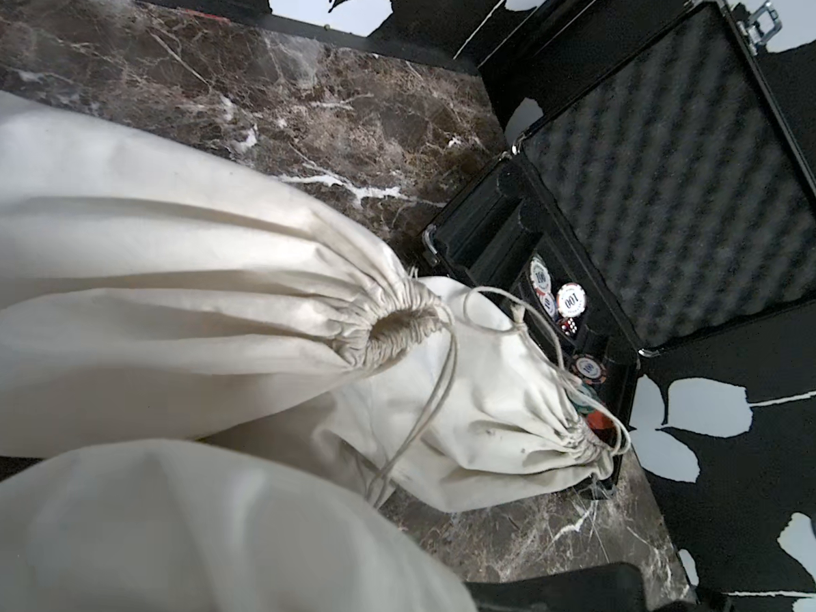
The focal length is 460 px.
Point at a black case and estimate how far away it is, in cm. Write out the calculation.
Position in the image: (657, 189)
Edges: (559, 110), (728, 328)
Apparent span = √((728 − 559)² + (328 − 110)²) = 276 px
Actual span ≈ 29.8 cm
Depth = focal length × actual span / apparent span = 460 × 29.8 / 276 = 49.7 cm
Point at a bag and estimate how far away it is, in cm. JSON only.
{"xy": [37, 283], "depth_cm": 14.7}
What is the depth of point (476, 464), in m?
0.258
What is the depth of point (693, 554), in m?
0.626
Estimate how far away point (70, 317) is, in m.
0.139
